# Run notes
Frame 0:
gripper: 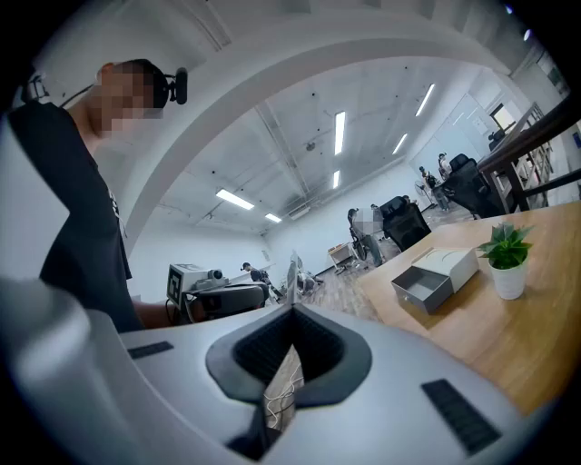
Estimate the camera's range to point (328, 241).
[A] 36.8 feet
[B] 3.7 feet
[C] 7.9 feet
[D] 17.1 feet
[D] 17.1 feet
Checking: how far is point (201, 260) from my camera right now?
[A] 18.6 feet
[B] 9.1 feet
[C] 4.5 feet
[B] 9.1 feet
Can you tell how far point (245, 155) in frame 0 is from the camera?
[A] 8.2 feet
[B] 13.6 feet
[A] 8.2 feet
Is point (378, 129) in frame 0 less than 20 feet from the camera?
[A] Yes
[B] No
[A] Yes
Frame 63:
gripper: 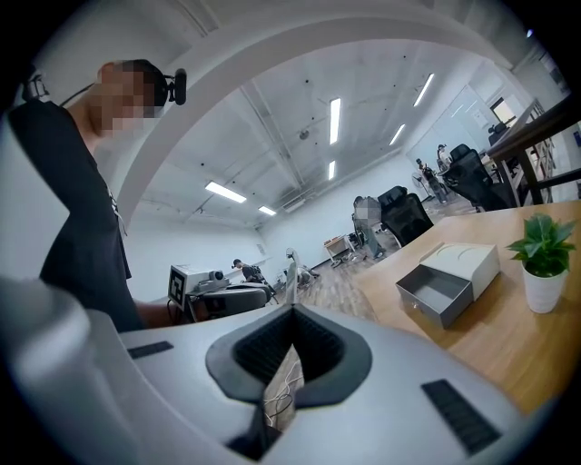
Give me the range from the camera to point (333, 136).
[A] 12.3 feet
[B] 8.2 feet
[B] 8.2 feet
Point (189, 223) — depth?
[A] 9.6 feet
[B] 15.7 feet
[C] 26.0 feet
[A] 9.6 feet
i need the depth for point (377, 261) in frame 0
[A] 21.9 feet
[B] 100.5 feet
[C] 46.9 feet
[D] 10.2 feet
[D] 10.2 feet
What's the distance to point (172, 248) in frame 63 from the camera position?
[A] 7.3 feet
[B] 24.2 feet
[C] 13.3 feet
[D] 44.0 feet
[A] 7.3 feet
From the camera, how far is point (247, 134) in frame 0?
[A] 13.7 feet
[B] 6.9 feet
[B] 6.9 feet
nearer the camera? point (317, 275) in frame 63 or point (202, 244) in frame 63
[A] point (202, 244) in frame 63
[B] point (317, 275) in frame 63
[A] point (202, 244) in frame 63
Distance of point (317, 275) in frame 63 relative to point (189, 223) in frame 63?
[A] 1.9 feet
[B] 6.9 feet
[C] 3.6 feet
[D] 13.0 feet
[D] 13.0 feet
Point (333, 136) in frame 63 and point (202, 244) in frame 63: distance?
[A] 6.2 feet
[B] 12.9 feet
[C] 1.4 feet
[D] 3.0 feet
[B] 12.9 feet
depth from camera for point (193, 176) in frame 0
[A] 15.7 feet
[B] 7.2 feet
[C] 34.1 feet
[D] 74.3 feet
[B] 7.2 feet
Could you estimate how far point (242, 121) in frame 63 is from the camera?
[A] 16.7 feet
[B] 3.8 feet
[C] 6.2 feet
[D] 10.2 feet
[C] 6.2 feet
